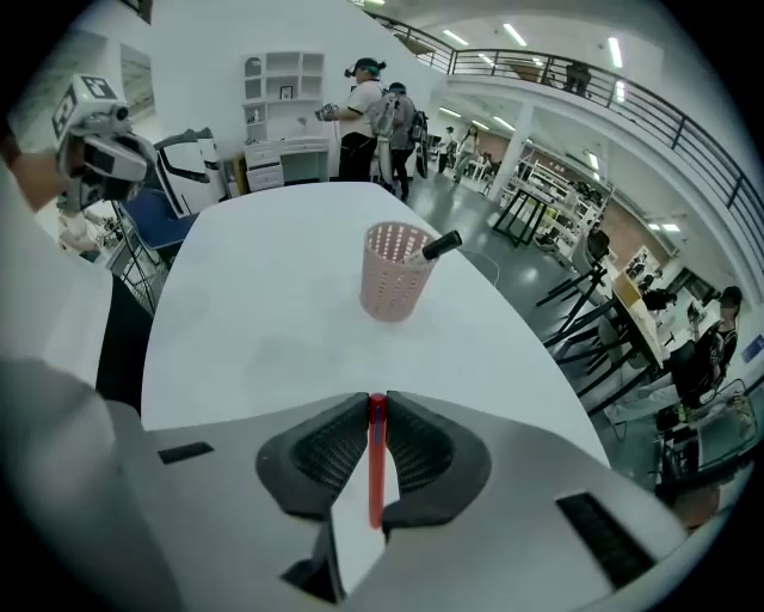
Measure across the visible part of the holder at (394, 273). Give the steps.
Real size: about 13.1 cm
Edges: (396, 321), (402, 222)
Size in pixels = sqrt((402 - 396)^2 + (321 - 222)^2) = 99 px
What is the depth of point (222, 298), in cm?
24.0
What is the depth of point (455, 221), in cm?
229.0
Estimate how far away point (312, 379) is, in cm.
19.4
